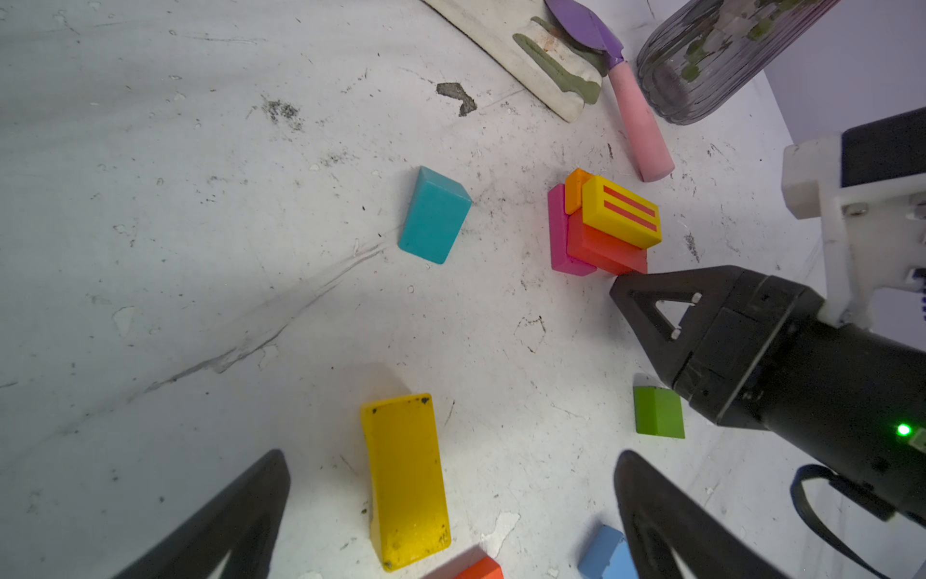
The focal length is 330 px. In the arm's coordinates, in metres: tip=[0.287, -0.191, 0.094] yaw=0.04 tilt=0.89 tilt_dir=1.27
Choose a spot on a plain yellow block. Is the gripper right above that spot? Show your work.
Plain yellow block: pixel (410, 529)
Going straight down, the gripper lands at: (406, 456)
Offset right in the picture ≈ 0.003 m
Offset up in the picture ≈ -0.025 m
Picture right, in the arm's axes = (cos(yaw), sin(yaw)) = (cos(0.04), sin(0.04)) = (0.999, 0.040)
Picture up, in the arm's axes = (-sin(yaw), cos(yaw)) = (-0.040, 0.999)
Move = offset right × picture right + offset up × picture up = 0.003 × (0.999, 0.040) + (-0.025) × (-0.040, 0.999) = (0.004, -0.025) m
Goal = tip + move = (0.287, -0.191) + (0.004, -0.025) = (0.291, -0.216) m
Distance to move = √(0.004² + (-0.025)²) = 0.025 m
Lined up (within 0.02 m)? 0.025 ≥ 0.02, so no
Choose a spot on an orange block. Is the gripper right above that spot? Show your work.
Orange block: pixel (593, 246)
Going straight down, the gripper lands at: (406, 456)
Offset right in the picture ≈ 0.121 m
Offset up in the picture ≈ 0.111 m
Picture right, in the arm's axes = (cos(yaw), sin(yaw)) = (cos(0.04), sin(0.04)) = (0.999, 0.040)
Picture up, in the arm's axes = (-sin(yaw), cos(yaw)) = (-0.040, 0.999)
Move = offset right × picture right + offset up × picture up = 0.121 × (0.999, 0.040) + 0.111 × (-0.040, 0.999) = (0.116, 0.116) m
Goal = tip + move = (0.287, -0.191) + (0.116, 0.116) = (0.403, -0.075) m
Distance to move = √(0.116² + 0.116²) = 0.164 m
Lined up (within 0.02 m)? 0.164 ≥ 0.02, so no
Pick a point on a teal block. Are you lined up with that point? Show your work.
Teal block: pixel (442, 203)
Going straight down, the gripper lands at: (406, 456)
Offset right in the picture ≈ 0.016 m
Offset up in the picture ≈ 0.118 m
Picture right, in the arm's axes = (cos(yaw), sin(yaw)) = (cos(0.04), sin(0.04)) = (0.999, 0.040)
Picture up, in the arm's axes = (-sin(yaw), cos(yaw)) = (-0.040, 0.999)
Move = offset right × picture right + offset up × picture up = 0.016 × (0.999, 0.040) + 0.118 × (-0.040, 0.999) = (0.011, 0.119) m
Goal = tip + move = (0.287, -0.191) + (0.011, 0.119) = (0.298, -0.072) m
Distance to move = √(0.011² + 0.119²) = 0.120 m
Lined up (within 0.02 m)? 0.120 ≥ 0.02, so no
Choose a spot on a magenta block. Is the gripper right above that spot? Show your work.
Magenta block: pixel (564, 264)
Going straight down, the gripper lands at: (406, 456)
Offset right in the picture ≈ 0.111 m
Offset up in the picture ≈ 0.105 m
Picture right, in the arm's axes = (cos(yaw), sin(yaw)) = (cos(0.04), sin(0.04)) = (0.999, 0.040)
Picture up, in the arm's axes = (-sin(yaw), cos(yaw)) = (-0.040, 0.999)
Move = offset right × picture right + offset up × picture up = 0.111 × (0.999, 0.040) + 0.105 × (-0.040, 0.999) = (0.107, 0.109) m
Goal = tip + move = (0.287, -0.191) + (0.107, 0.109) = (0.394, -0.082) m
Distance to move = √(0.107² + 0.109²) = 0.153 m
Lined up (within 0.02 m)? 0.153 ≥ 0.02, so no
